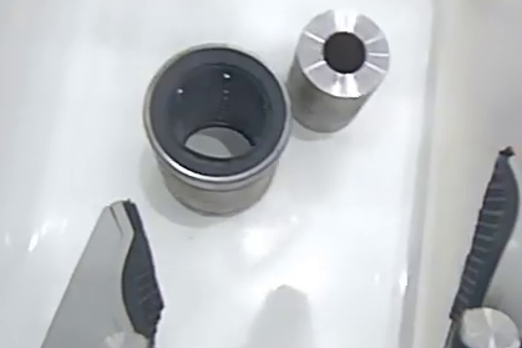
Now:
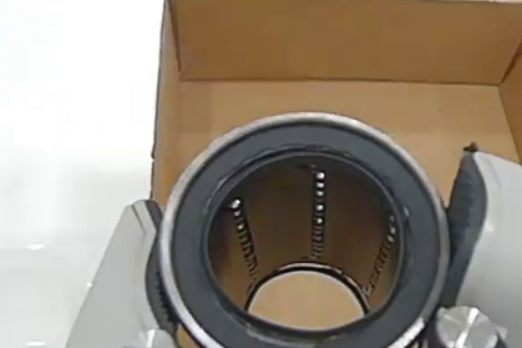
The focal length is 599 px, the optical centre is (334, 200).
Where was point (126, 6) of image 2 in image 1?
out of view
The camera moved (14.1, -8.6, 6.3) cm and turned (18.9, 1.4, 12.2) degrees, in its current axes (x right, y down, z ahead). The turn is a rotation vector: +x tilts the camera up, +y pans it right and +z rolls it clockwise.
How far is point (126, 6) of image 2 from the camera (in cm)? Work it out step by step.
Same point in image 1: out of view, so can't triangulate
Estimated depth ≈ 38.2 cm
